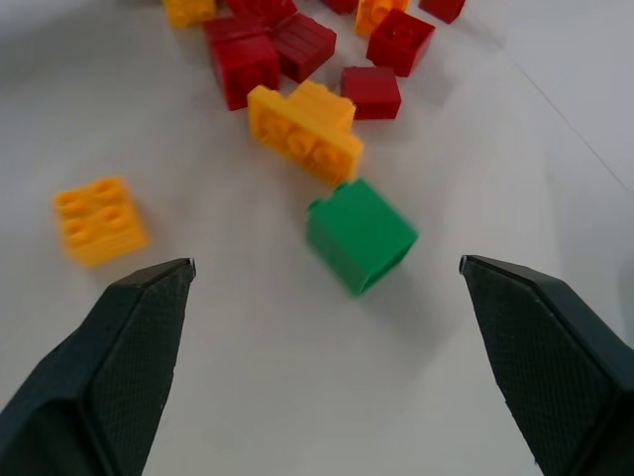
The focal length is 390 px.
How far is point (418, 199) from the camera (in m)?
0.208
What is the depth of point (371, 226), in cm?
16.4
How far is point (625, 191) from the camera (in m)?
0.220
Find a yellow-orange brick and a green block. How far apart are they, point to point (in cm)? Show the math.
Yellow-orange brick: at (102, 228), depth: about 16.4 cm
Green block: at (358, 233), depth: about 16.2 cm
Gap across the image: about 10.7 cm
Depth gap = 16.4 - 16.2 = 0.2 cm
Distance = sqrt(gap across the image^2 + depth gap^2) = sqrt(10.7^2 + 0.2^2) = 10.7 cm
